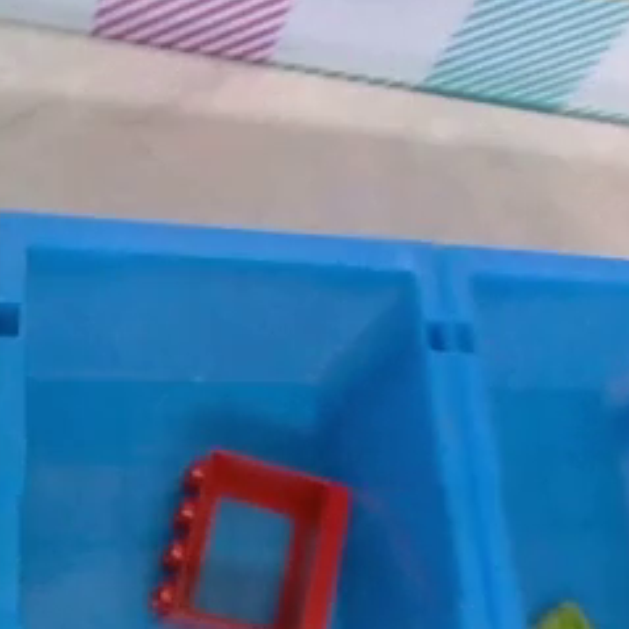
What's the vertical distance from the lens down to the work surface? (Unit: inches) roughly 16.0 inches
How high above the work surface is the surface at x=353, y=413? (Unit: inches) roughly 1.9 inches
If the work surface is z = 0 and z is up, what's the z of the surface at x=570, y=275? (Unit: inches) roughly 4.4 inches
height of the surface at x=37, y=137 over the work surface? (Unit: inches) roughly 0.0 inches
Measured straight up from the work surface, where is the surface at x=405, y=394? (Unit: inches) roughly 3.8 inches
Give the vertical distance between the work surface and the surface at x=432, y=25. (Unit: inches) roughly 1.5 inches
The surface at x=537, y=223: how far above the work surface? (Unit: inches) roughly 0.0 inches
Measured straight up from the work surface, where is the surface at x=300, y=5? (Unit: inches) roughly 1.4 inches
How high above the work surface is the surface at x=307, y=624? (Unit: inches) roughly 1.2 inches
